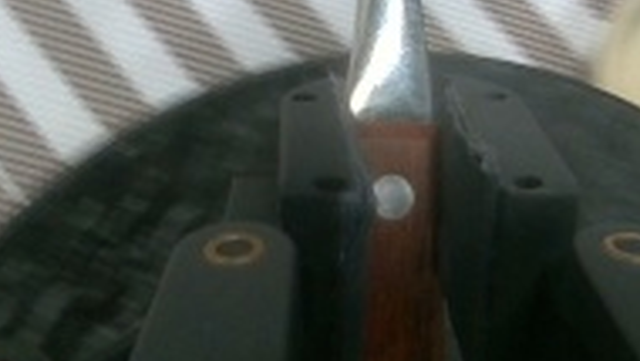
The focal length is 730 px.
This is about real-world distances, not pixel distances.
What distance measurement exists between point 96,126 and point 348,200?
9.7 centimetres

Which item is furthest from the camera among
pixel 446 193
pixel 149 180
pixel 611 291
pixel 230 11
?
pixel 230 11

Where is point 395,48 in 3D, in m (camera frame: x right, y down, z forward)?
(0.011, -0.019, 0.106)

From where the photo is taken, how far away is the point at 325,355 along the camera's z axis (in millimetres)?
88

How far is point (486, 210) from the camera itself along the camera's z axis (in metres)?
0.085

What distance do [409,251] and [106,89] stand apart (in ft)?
0.310

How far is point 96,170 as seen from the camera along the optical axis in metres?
0.139

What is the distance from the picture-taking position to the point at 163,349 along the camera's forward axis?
0.065 metres

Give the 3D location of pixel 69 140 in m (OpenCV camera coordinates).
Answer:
(-0.055, -0.009, 0.162)

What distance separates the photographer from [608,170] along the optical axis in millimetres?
150

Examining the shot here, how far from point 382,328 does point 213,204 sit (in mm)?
56

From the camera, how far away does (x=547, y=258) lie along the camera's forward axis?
8.3 cm

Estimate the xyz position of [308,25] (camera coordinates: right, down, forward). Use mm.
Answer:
(-3, -36, 175)

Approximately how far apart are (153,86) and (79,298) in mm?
54

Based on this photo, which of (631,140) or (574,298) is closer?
(574,298)

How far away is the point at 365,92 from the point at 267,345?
0.165 ft

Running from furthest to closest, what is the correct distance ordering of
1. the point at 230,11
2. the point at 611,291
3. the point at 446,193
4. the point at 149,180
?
the point at 230,11 > the point at 149,180 > the point at 446,193 > the point at 611,291

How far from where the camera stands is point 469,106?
102 millimetres

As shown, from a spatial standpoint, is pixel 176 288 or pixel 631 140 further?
pixel 631 140

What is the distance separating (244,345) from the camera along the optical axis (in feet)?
0.213

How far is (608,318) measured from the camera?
0.226ft

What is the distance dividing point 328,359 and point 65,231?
0.228 ft

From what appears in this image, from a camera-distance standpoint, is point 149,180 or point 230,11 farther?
point 230,11
